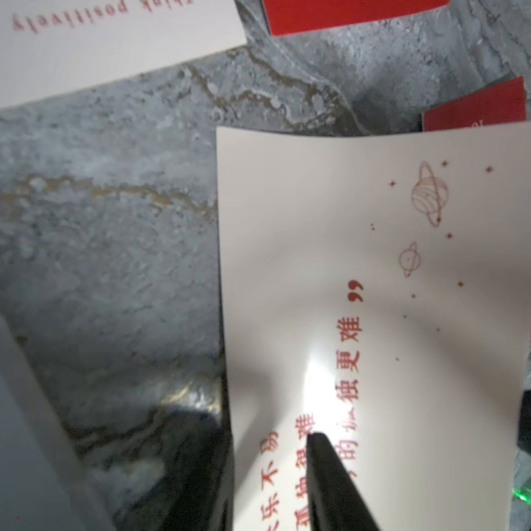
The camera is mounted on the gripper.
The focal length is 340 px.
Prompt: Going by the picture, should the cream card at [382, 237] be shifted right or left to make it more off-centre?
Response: Right

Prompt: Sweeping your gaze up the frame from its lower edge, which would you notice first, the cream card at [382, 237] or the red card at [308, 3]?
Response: The cream card

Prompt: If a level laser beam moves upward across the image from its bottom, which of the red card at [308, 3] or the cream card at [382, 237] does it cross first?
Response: The cream card

